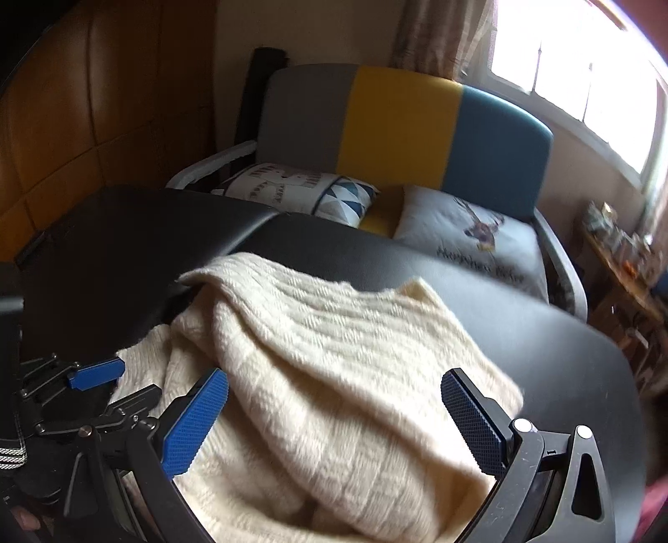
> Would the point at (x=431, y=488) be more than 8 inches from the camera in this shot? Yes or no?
No.
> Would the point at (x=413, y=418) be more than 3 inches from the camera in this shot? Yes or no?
Yes.
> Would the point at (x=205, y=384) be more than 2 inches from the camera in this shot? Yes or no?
Yes.
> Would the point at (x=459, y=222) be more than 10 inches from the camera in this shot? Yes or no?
Yes.
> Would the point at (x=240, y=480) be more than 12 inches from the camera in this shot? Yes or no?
No.
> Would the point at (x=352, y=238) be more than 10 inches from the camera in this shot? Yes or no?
Yes.
